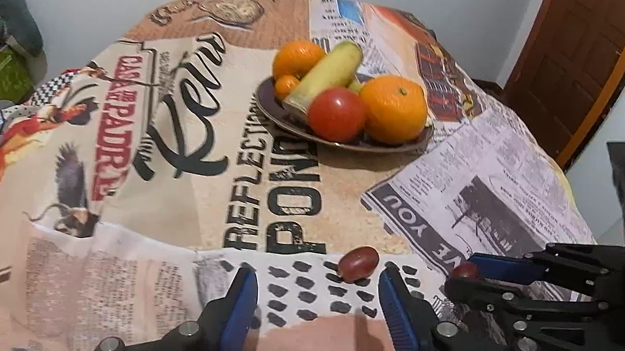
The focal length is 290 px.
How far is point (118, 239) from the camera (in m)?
0.15
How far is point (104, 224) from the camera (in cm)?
15.0
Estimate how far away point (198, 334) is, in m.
0.07
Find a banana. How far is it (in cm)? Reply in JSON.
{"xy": [335, 69], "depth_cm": 25.6}
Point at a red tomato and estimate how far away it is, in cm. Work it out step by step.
Pixel: (338, 109)
Opposite edges: (311, 103), (363, 126)
Span in the image = √((363 - 311)² + (126 - 103)²) = 57 px
Real span ≈ 4.6 cm
Depth = focal length · real span / span in the image = 290 · 4.6 / 57 = 23.4 cm
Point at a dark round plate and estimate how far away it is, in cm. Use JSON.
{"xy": [268, 105], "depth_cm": 26.3}
